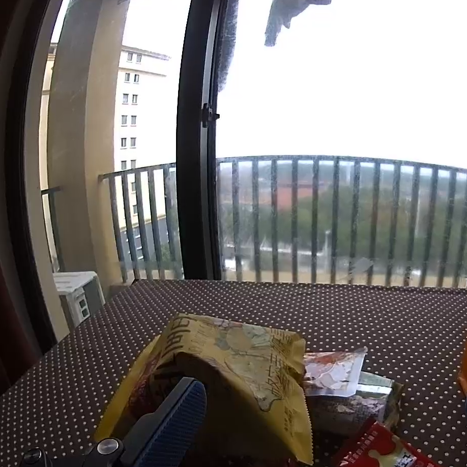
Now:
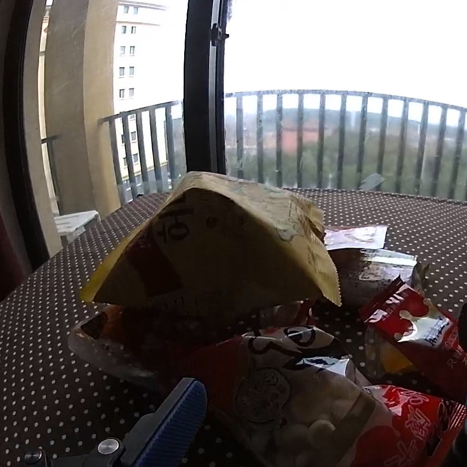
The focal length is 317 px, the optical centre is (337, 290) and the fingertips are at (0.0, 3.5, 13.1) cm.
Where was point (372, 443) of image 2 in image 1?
out of view
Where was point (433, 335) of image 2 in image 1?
out of view
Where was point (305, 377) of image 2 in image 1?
out of view
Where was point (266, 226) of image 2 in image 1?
[247, 397]
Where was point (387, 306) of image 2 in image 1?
[358, 447]
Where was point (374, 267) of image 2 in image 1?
[351, 398]
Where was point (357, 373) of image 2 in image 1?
out of view
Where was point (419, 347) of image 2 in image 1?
out of view
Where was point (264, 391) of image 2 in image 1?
out of view
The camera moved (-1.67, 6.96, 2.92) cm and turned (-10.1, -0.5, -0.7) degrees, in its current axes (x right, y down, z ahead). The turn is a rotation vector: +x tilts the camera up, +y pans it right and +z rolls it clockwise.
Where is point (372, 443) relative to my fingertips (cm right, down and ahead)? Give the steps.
Match in image 1: out of view, so can't triangulate
Depth by eye ≈ 12.5 cm
Right of the camera ≈ 1.5 cm
Down from the camera ≈ 6.6 cm
From the fingertips = (right, down, depth) − fingertips = (1.5, 6.6, 12.5) − (0.0, 3.5, 13.1) = (1.5, 3.1, -0.6) cm
Between the fingers? no
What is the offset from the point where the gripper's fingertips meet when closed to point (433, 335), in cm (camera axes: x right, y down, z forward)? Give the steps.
Match in image 1: out of view, so can't triangulate
Depth by eye ≈ 19.5 cm
Right of the camera ≈ 6.2 cm
Down from the camera ≈ 2.9 cm
From the fingertips = (right, down, depth) − fingertips = (6.2, 2.9, 19.5) − (0.0, 3.5, 13.1) = (6.2, -0.6, 6.4) cm
Between the fingers? no
